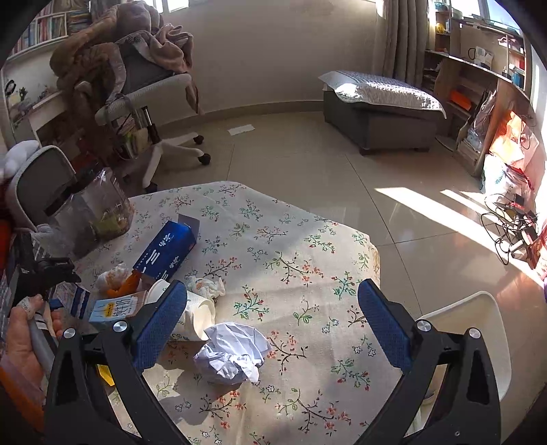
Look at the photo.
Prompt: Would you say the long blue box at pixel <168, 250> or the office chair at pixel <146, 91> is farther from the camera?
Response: the office chair

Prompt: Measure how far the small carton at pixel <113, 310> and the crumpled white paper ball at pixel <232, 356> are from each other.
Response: 0.206m

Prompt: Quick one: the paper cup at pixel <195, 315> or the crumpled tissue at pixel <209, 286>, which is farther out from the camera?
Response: the crumpled tissue

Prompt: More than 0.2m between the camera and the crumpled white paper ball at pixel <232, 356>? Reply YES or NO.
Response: NO

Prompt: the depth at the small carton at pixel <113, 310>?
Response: 0.219m

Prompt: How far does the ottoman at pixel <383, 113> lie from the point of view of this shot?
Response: 0.811m

